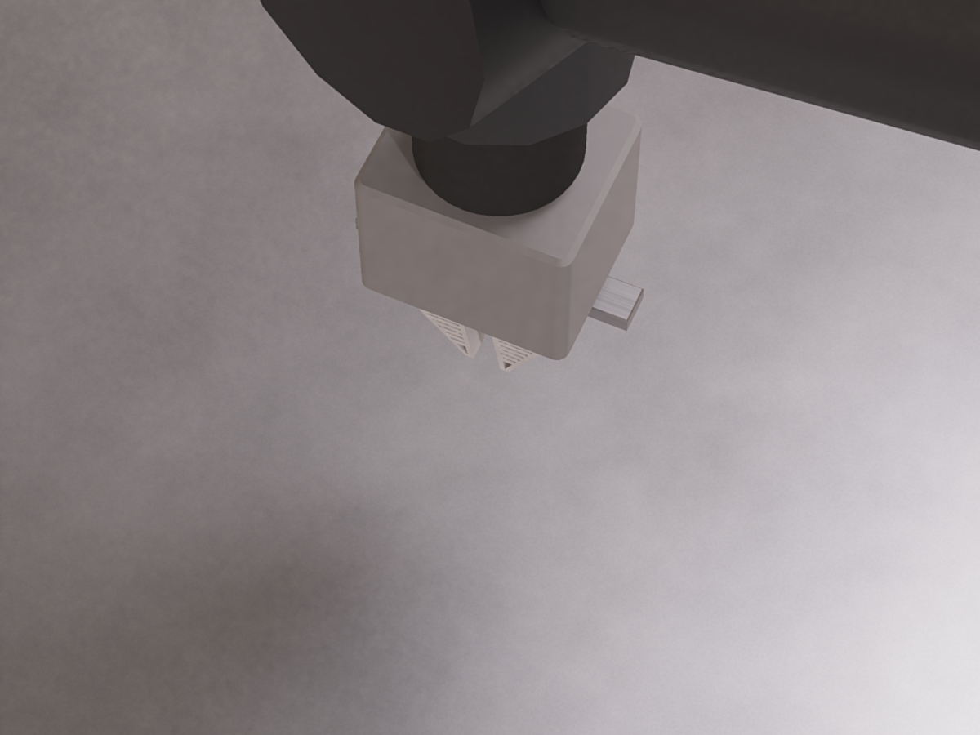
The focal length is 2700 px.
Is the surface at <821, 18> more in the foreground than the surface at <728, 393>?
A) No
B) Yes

B

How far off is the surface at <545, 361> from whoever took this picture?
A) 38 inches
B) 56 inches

A

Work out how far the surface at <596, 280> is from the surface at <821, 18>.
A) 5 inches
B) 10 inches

B

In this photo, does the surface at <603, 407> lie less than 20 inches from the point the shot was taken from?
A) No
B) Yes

A

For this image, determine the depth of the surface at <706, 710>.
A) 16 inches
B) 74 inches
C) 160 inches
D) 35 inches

D

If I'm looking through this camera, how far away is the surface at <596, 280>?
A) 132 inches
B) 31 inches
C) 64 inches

B

